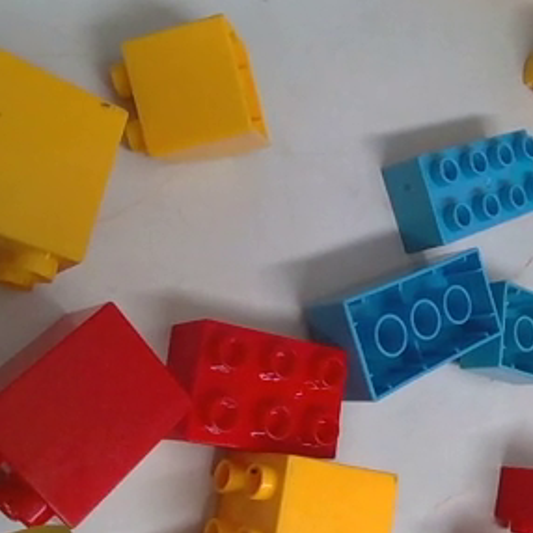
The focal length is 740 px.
If the small blue brick at (453,192) were picked up and set down at the yellow cube at (299,522), it would have traveled across the image to the left.
The horizontal direction the yellow cube at (299,522) must move in the image to reach the eight-stud blue brick at (427,317) is right.
The eight-stud blue brick at (427,317) is the target; the vertical direction the yellow cube at (299,522) needs to travel in the image is up.
